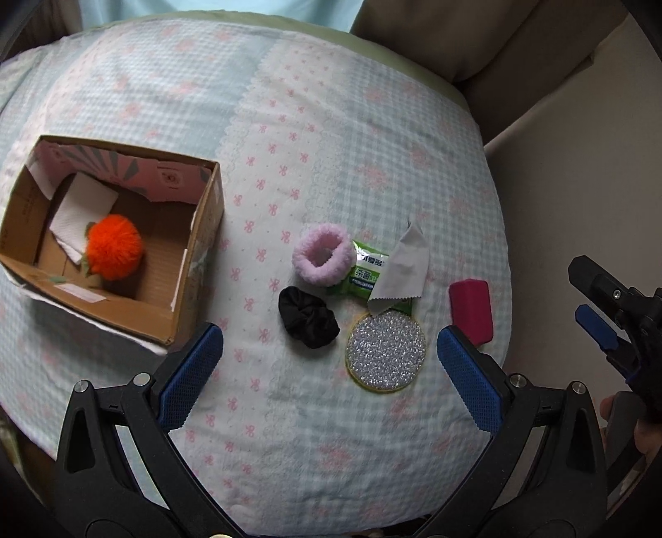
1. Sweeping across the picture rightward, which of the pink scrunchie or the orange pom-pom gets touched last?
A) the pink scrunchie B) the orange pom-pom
A
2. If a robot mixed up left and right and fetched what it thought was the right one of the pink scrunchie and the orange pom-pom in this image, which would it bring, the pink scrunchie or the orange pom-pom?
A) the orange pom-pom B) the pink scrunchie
A
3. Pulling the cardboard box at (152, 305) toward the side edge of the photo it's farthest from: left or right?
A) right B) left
A
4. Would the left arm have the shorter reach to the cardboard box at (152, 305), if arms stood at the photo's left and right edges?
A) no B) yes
B
